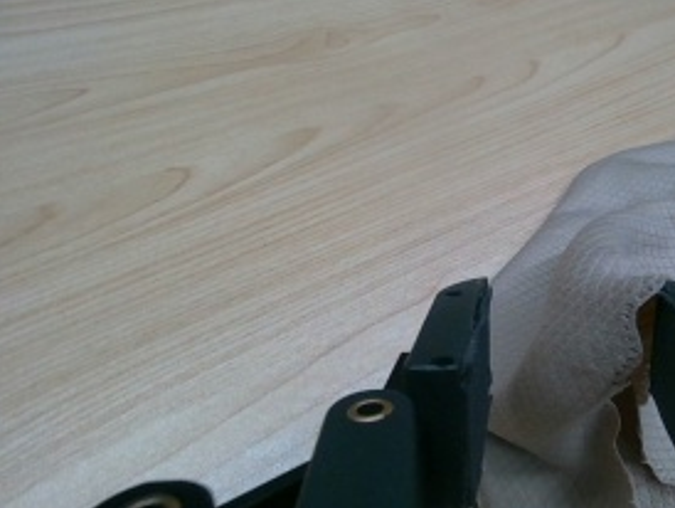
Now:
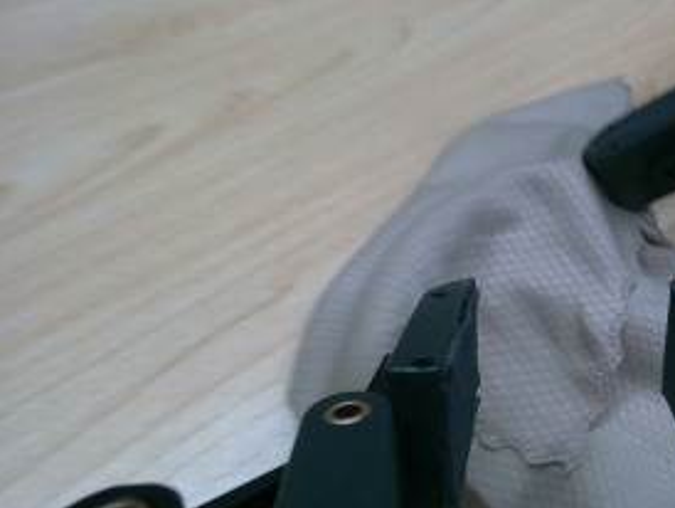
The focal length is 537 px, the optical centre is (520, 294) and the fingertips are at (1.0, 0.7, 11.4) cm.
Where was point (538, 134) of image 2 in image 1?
[671, 174]
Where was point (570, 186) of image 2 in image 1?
out of view
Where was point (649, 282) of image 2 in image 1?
out of view
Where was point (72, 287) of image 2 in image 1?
[247, 267]
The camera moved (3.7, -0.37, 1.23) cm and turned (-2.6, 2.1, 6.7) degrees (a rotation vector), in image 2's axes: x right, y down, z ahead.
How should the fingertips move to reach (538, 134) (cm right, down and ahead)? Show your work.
In image 1: (671, 174)
Lens distortion: small
Without the rotation = (671, 174) rotated by (2.6, -2.1, -6.7) degrees = (635, 134)
Parallax in x = 635 - 538 = 97 px
Pixels from centre = 635 - 520 = 115 px
Depth = (focal length * move right - pixels from centre * move ahead) / parallax = (537 * 3.7 - 115 * 1.23) / 97 = (1986.9 - 141.45) / 97 = 1845.45 / 97 = 19.0 cm
Right of the camera = (x - centre x) * depth / focal length = (538 - 520) * 19.0 / 537 = 0.6 cm
Down from the camera = (y - centre y) * depth / focal length = (134 - 294) * 19.0 / 537 = -5.7 cm
From the fingertips = (right, down, depth) - fingertips = (0.6, -5.7, 19.0) - (1.0, 0.7, 11.4) = (-0.4, -6.4, 7.6) cm
Between the fingers? no
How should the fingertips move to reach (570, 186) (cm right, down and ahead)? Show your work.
In image 1: out of view, so can't triangulate
Depth by eye: about 15.6 cm
Right of the camera = (x - centre x) * depth / focal length = (570 - 520) * 15.6 / 537 = 1.5 cm
Down from the camera = (y - centre y) * depth / focal length = (186 - 294) * 15.6 / 537 = -3.1 cm
From the fingertips = (right, down, depth) - fingertips = (1.5, -3.1, 15.6) - (1.0, 0.7, 11.4) = (0.5, -3.8, 4.2) cm
Between the fingers? no
